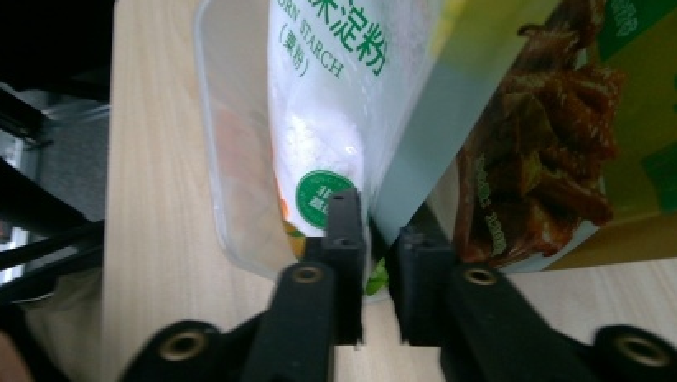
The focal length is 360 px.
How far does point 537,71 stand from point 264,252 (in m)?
0.118

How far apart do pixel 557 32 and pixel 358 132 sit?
0.264 ft

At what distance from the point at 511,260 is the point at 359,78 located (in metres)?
0.085

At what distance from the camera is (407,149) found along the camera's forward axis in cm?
6.1

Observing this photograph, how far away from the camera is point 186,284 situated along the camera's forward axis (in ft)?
0.675

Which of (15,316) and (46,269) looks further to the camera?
(46,269)

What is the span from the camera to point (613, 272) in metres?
0.170

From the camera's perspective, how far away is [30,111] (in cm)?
108.9

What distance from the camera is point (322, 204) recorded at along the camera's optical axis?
0.384 feet

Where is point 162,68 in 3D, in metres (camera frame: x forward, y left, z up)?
(0.270, 0.134, 0.093)

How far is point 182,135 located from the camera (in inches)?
9.61

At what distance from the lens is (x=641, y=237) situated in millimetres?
85

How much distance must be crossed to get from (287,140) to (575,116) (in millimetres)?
86

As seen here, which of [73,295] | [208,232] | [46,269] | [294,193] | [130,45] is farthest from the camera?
[46,269]

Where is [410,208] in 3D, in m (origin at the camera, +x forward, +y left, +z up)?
(0.075, -0.015, -0.004)

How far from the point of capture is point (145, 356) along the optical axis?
0.053m

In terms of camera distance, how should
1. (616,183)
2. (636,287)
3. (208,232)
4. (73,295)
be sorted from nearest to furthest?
(616,183), (636,287), (208,232), (73,295)

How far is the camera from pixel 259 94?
195 mm

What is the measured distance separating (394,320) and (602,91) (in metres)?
0.131

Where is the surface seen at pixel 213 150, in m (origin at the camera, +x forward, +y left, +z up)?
(0.125, 0.044, 0.014)

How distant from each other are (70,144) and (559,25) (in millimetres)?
1334

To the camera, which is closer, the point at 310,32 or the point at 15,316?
the point at 310,32

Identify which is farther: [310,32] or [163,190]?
[163,190]
